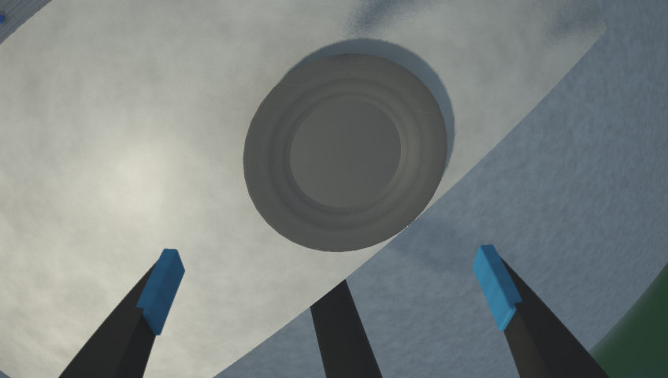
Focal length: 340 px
**Please report the distance between the lens and the spot at pixel x=546, y=26.
(a) 14.4 cm
(b) 25.1 cm**
b

**I'd like the distance from the camera to the spot at pixel x=84, y=142.
(a) 38.0 cm
(b) 21.4 cm**
b

**So which is further, the spot at pixel x=331, y=2 or the plate located at x=345, y=153?
(a) the spot at pixel x=331, y=2
(b) the plate located at x=345, y=153**
b

**Along the viewing direction, how far away is the spot at pixel x=243, y=67?
(a) 22.2 cm
(b) 10.3 cm
(c) 4.8 cm
(d) 2.2 cm**
a

**Between the spot at pixel x=421, y=346 and the spot at pixel x=506, y=236, which is at greater depth?
(a) the spot at pixel x=421, y=346
(b) the spot at pixel x=506, y=236**
a

**The spot at pixel x=319, y=114 is less than 42 cm from camera, true?
(a) Yes
(b) No**
a

